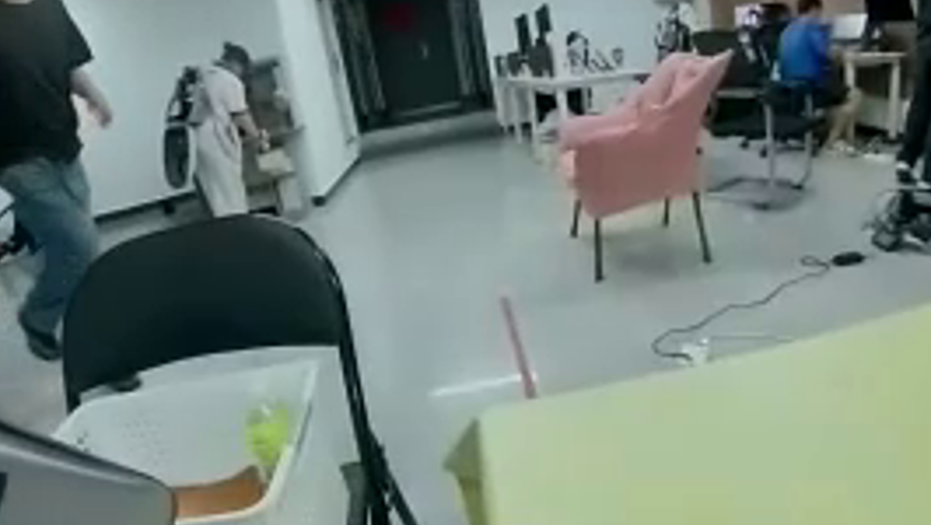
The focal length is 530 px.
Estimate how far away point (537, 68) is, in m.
3.822
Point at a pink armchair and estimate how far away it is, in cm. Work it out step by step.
Pixel: (624, 159)
Opposite edges: (560, 158), (696, 171)
Apparent span = √((696 − 560)² + (171 − 158)²) = 137 px
Real span ≈ 56.2 cm
Depth = focal length × real span ÷ apparent span = 530 × 56.2 ÷ 137 = 217.4 cm
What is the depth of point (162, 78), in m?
3.736
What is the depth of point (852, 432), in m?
0.609
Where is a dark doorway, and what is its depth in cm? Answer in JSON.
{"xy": [407, 8], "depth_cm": 524.6}
